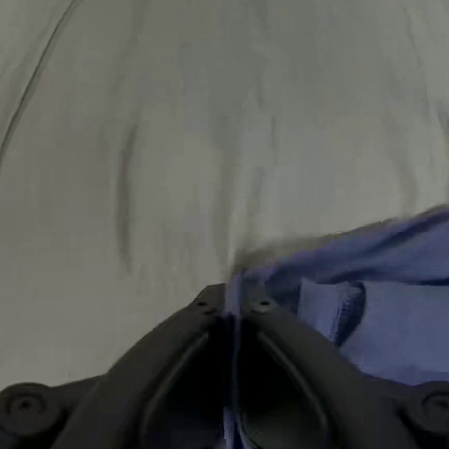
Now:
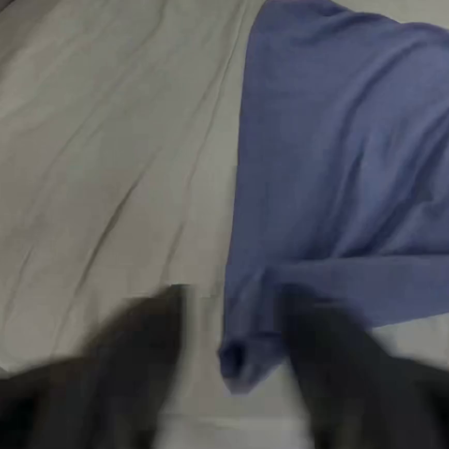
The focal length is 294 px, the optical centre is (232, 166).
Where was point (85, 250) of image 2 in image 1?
out of view
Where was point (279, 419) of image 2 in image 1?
out of view
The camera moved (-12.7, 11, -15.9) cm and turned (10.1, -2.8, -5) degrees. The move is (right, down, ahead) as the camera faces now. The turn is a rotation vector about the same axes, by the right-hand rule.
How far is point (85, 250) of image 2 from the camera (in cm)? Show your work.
Same point in image 1: out of view, so can't triangulate
Depth ≈ 19.2 cm
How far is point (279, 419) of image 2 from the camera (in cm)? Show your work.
Same point in image 1: out of view, so can't triangulate
Depth ≈ 13.2 cm
